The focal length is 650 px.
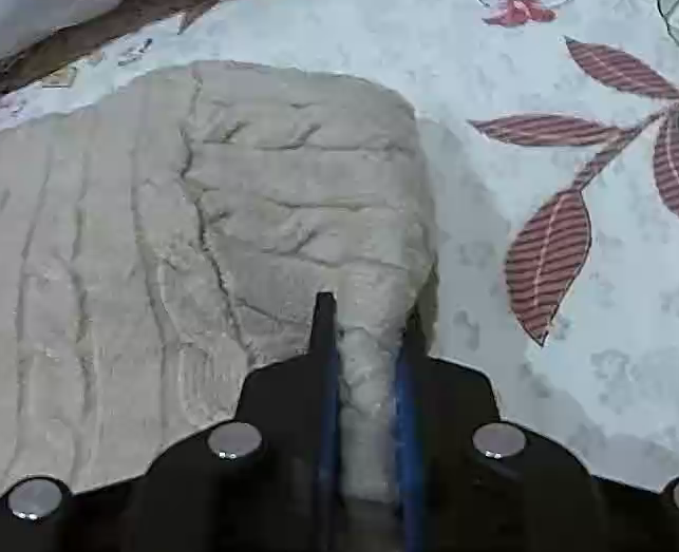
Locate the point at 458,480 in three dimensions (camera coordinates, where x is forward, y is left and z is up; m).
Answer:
(0.078, -0.015, -0.026)

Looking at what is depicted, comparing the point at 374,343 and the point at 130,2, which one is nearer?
the point at 374,343

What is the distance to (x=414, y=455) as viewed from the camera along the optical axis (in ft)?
0.272

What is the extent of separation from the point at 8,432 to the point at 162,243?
0.167ft

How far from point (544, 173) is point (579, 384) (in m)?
0.054

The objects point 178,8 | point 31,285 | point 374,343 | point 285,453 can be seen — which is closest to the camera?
point 285,453

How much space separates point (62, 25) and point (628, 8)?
7.98 inches

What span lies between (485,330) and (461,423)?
0.056 meters

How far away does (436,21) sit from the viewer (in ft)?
0.604

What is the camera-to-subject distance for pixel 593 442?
0.401 feet

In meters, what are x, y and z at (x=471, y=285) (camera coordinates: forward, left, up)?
(0.146, -0.030, -0.003)

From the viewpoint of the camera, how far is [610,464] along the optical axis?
0.119 meters

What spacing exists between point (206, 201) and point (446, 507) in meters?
0.081

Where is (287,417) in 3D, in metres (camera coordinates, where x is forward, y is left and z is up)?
(0.088, 0.007, -0.020)

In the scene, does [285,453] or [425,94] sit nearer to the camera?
[285,453]

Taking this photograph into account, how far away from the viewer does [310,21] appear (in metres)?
0.200

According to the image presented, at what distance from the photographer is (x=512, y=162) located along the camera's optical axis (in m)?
0.157

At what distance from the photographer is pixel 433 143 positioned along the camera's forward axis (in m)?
0.166

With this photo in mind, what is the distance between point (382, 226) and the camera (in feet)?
0.387

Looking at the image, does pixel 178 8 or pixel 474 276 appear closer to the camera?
pixel 474 276

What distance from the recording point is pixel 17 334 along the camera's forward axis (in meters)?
0.127

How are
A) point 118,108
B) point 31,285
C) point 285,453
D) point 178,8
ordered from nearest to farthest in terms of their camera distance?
point 285,453, point 31,285, point 118,108, point 178,8

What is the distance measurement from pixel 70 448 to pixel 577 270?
0.111 meters
